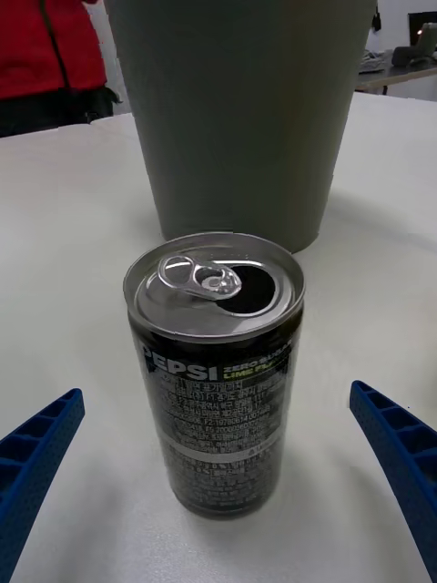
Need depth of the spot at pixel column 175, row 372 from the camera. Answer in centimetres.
9.4 centimetres

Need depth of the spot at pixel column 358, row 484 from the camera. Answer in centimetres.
15.5 centimetres

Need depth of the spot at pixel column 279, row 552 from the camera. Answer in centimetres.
13.5 centimetres

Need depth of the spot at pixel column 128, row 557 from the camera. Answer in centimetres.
13.5 centimetres

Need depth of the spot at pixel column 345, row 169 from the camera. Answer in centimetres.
46.6 centimetres

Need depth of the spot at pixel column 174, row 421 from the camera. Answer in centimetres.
10.9 centimetres

